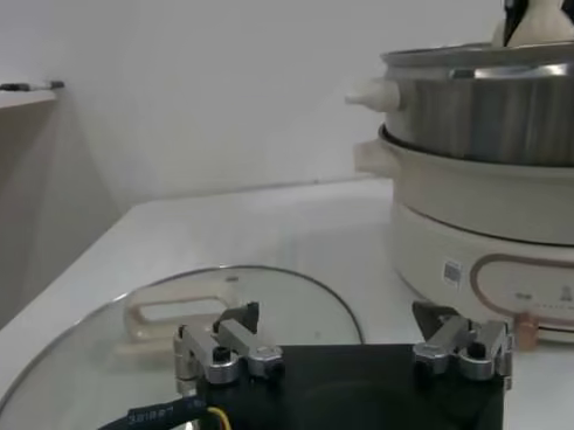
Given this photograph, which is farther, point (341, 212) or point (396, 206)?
point (341, 212)

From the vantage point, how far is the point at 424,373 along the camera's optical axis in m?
0.15

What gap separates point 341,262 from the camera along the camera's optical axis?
0.45m

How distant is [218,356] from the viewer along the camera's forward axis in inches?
6.21

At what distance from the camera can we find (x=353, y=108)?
0.68m

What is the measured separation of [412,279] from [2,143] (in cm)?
77.7

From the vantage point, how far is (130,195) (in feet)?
2.54

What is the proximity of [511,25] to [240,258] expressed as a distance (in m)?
0.39

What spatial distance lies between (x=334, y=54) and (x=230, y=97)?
195 mm

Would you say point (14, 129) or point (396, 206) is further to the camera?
point (14, 129)

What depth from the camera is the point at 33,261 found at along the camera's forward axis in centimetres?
84.8

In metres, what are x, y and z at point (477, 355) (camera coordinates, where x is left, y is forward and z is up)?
(-0.079, 0.153, -0.058)

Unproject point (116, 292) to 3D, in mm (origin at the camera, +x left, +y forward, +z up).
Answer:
(194, 452, -89)

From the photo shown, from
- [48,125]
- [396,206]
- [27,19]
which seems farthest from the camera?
[48,125]

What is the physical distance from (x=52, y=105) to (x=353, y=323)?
0.67m

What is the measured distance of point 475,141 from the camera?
0.840 feet

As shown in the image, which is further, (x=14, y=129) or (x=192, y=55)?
(x=14, y=129)

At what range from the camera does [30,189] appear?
2.570 feet

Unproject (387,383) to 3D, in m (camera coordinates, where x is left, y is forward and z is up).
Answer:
(-0.039, 0.144, -0.065)

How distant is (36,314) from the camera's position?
1.410 ft

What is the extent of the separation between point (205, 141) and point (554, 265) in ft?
1.97

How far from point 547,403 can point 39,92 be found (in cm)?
78.1

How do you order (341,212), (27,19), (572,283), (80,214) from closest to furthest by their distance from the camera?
(572,283) < (341,212) < (27,19) < (80,214)
